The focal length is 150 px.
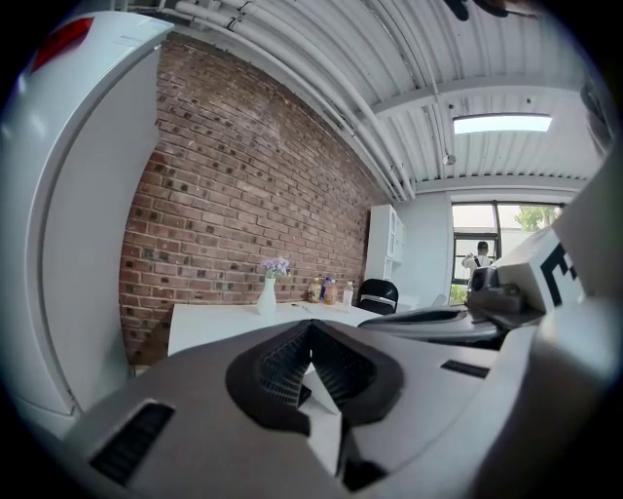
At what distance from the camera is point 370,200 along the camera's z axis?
1966mm

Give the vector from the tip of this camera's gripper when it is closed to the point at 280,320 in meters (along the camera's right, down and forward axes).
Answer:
(-0.169, 0.312, 0.604)

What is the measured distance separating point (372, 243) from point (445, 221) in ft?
5.67

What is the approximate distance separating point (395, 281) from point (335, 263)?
1662 mm

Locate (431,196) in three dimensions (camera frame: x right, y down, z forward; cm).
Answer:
(230.8, -102.9, 230.3)

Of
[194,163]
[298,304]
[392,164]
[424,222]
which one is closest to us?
[194,163]

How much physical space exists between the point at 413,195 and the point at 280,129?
8.016 feet

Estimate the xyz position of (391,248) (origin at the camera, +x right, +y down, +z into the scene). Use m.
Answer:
(1.003, -0.020, 1.727)

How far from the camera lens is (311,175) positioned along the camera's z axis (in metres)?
1.16

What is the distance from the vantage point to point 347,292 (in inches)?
39.21

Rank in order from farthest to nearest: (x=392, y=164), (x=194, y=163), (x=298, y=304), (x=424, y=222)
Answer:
(x=424, y=222) > (x=392, y=164) > (x=298, y=304) > (x=194, y=163)

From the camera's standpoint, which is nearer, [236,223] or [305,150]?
[236,223]

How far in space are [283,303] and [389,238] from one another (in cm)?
140.6

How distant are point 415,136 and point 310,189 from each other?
184.6 cm

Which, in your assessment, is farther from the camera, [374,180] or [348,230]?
[374,180]

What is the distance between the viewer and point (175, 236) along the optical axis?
0.56 metres

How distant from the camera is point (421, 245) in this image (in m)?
2.29

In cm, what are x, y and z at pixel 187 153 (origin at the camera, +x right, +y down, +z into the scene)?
(-65.3, -50.4, 55.4)

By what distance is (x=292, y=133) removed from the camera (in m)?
1.01

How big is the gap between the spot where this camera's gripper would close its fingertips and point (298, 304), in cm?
100.1

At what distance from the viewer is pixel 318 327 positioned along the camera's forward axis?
99mm

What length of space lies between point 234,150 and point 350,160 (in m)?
1.38

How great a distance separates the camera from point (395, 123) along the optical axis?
1.38 metres

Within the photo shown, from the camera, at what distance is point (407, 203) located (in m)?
2.58

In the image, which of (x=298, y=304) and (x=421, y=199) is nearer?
(x=298, y=304)

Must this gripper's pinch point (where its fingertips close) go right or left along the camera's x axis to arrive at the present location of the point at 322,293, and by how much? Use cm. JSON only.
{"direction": "right", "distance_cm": 8.4}

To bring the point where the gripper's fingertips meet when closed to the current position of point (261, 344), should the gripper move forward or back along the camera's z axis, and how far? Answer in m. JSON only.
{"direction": "back", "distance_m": 0.041}
